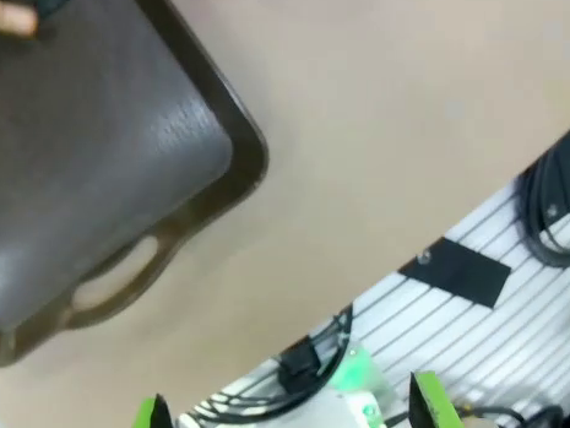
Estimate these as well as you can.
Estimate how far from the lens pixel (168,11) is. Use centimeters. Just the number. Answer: 26.5
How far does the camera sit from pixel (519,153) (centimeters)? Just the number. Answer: 38.6
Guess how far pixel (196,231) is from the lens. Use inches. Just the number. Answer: 12.0
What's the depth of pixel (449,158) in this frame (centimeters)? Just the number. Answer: 36.7
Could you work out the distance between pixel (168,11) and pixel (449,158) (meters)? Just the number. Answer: 0.255
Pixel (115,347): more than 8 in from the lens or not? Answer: yes
